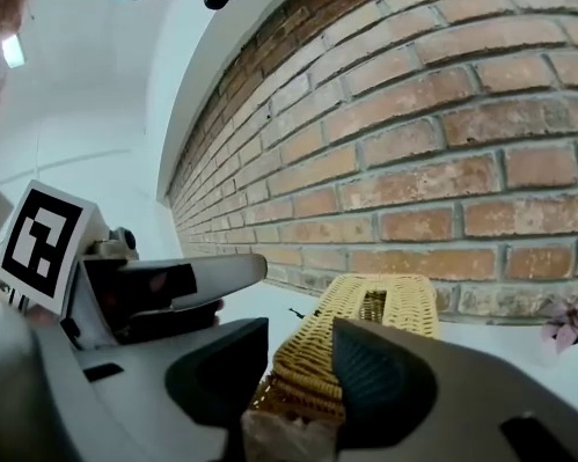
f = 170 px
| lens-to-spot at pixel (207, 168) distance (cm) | 68.8 |
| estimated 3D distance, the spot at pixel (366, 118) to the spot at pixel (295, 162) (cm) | 16.2 |
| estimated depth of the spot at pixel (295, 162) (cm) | 34.3 |
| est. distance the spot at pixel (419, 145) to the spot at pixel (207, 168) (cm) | 73.9 |
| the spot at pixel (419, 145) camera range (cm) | 17.8 |
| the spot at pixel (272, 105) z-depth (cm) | 34.7 |
